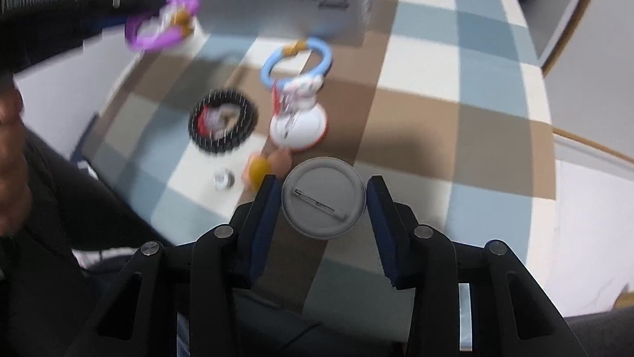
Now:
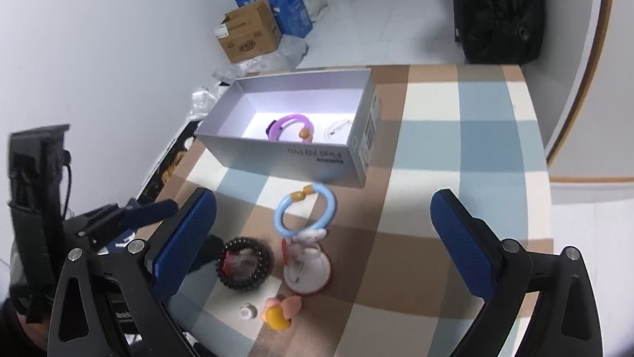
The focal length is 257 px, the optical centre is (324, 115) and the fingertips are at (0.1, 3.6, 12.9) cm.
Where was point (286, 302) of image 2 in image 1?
[274, 158]
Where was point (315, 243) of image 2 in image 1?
[309, 92]
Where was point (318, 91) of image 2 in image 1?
out of view
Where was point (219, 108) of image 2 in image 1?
out of view
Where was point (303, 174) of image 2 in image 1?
[297, 31]
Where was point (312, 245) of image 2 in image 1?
[306, 94]
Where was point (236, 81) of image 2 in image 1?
out of view
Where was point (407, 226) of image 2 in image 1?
[409, 84]
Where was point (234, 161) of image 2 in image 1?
[220, 24]
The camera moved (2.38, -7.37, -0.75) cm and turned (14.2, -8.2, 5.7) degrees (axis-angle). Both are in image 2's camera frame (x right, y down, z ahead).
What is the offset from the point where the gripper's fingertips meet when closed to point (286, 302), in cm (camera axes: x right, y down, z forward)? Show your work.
Same point in image 1: (274, 158)
Lens distortion: too large to triangulate
Depth ≈ 14.9 cm
Right of the camera ≈ -2.8 cm
Down from the camera ≈ 13.6 cm
Offset = (right, down, depth) - fingertips = (-2.8, 13.6, 14.9) - (0.1, 3.6, 12.9) = (-2.9, 10.0, 2.0) cm
Between the fingers? no
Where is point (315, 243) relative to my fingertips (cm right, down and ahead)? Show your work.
Same point in image 1: (309, 92)
Lens distortion: too large to triangulate
Depth ≈ 19.2 cm
Right of the camera ≈ -0.8 cm
Down from the camera ≈ 10.5 cm
Offset = (right, down, depth) - fingertips = (-0.8, 10.5, 19.2) - (0.1, 3.6, 12.9) = (-0.9, 6.9, 6.3) cm
Between the fingers? no
